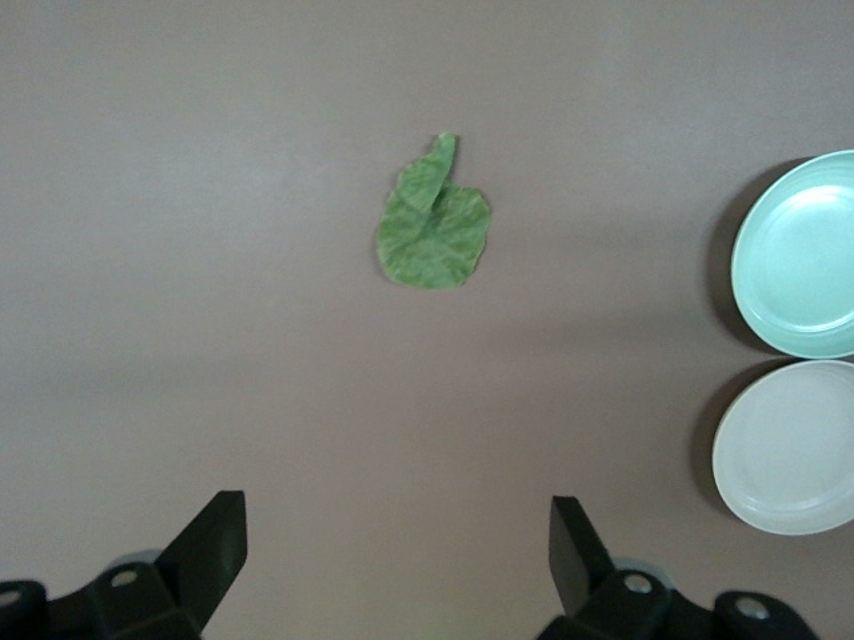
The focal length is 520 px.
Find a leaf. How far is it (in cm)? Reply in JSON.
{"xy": [431, 236], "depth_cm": 50.5}
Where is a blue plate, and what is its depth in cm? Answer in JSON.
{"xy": [793, 254], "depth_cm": 50.3}
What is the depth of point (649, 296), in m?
0.522
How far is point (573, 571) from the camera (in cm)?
12.3
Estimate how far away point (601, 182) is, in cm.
49.7
